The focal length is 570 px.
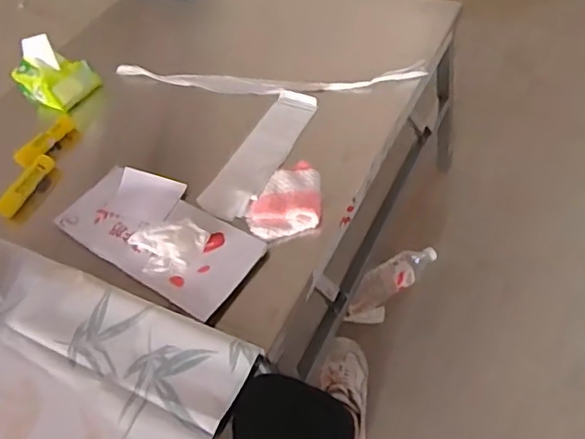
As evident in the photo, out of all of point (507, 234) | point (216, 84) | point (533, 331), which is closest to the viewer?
point (216, 84)

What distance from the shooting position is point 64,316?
78.0cm

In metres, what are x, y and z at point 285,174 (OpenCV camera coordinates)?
(-0.008, -0.070, 0.851)

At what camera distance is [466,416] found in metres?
1.051

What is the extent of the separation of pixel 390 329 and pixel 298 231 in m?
0.513

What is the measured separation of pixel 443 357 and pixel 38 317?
728mm

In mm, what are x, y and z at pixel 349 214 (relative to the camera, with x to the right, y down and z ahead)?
(86, -10, 829)

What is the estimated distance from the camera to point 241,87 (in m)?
1.063

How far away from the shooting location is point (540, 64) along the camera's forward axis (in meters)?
1.599

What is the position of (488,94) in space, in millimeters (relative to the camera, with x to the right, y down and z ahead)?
(562, -358, 1548)

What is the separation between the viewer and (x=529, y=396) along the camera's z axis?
1.044m

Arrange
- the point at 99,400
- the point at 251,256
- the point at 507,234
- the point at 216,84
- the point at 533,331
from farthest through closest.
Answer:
the point at 507,234 > the point at 533,331 > the point at 216,84 > the point at 251,256 > the point at 99,400

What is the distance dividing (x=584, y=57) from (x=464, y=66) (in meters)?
0.362

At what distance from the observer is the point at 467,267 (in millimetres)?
1306

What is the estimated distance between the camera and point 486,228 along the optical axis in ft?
4.443

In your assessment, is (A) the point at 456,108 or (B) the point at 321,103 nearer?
(B) the point at 321,103

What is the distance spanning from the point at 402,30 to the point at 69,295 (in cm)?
74.5

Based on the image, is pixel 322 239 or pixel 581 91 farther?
pixel 581 91

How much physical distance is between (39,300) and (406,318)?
0.728 meters

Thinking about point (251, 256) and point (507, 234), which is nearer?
point (251, 256)

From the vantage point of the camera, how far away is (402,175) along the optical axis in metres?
1.150

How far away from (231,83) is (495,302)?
2.437 ft

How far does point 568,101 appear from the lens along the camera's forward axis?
147.9cm
